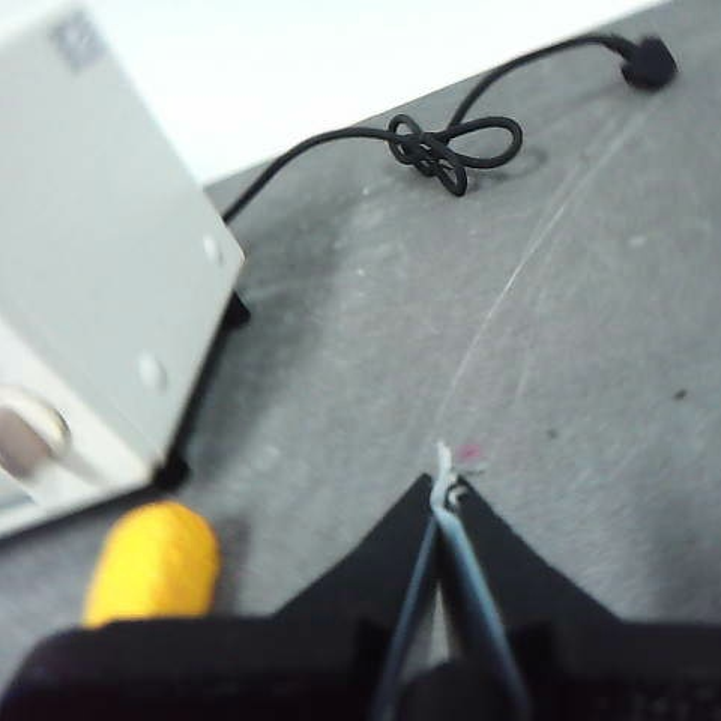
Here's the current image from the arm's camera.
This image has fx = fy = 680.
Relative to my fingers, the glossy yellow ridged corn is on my left.
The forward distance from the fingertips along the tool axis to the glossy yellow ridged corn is ten centimetres.
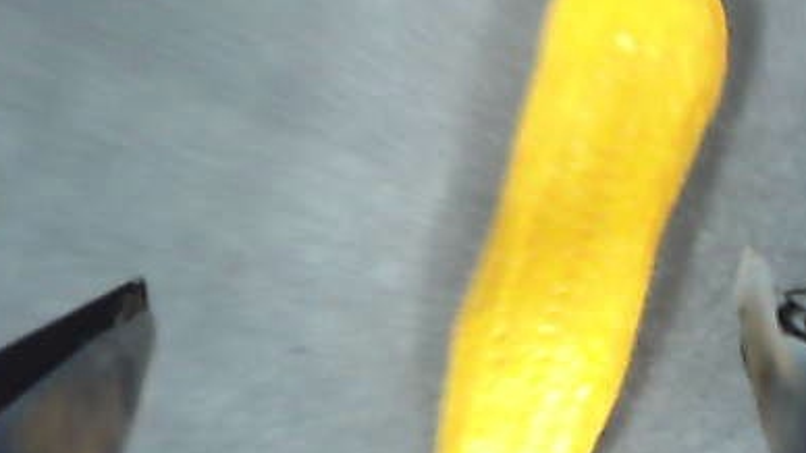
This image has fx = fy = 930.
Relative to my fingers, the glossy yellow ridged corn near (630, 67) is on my right.
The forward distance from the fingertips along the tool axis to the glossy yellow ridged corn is seven centimetres.
